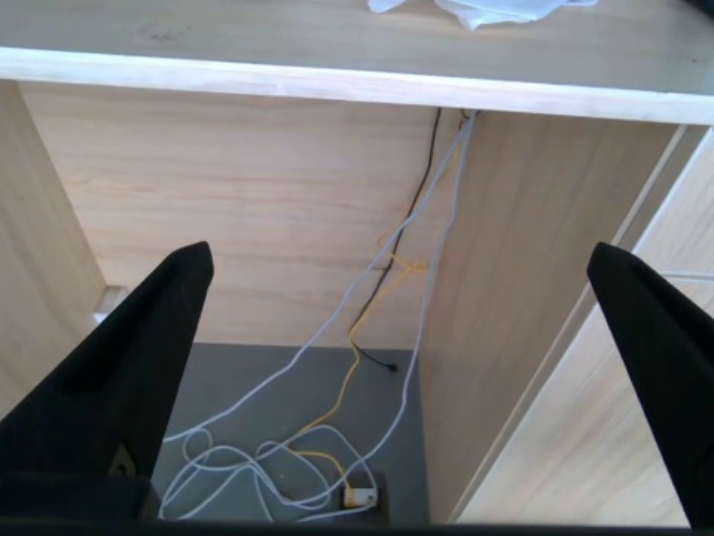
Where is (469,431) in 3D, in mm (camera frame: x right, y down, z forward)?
(181, 262, 790)

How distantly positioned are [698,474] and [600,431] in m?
0.562

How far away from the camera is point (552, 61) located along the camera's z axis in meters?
0.303

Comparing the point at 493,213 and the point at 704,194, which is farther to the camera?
the point at 493,213

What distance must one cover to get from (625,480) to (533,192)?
0.433m

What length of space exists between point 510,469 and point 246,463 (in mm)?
646

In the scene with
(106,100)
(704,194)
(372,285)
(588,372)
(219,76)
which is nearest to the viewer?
(219,76)

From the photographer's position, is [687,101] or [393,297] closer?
[687,101]

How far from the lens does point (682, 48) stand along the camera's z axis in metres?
0.337

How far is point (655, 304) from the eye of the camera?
102 mm

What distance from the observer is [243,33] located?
31.6cm

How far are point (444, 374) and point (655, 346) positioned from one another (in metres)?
0.906

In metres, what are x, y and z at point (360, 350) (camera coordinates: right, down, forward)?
(0.011, 0.216, 1.292)

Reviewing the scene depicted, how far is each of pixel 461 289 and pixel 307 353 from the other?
54.9 cm

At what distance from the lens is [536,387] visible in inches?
21.05

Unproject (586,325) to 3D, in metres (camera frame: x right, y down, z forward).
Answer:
(0.204, 0.051, 0.436)

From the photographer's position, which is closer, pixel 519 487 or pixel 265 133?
pixel 519 487

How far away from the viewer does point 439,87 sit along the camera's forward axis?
10.88 inches

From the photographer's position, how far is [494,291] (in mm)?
702

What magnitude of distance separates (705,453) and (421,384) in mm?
1166

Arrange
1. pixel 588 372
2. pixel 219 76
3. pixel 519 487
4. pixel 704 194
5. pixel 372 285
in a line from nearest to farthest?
pixel 219 76 < pixel 704 194 < pixel 588 372 < pixel 519 487 < pixel 372 285

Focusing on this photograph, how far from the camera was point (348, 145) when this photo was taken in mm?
891

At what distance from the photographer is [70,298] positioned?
1.020 meters
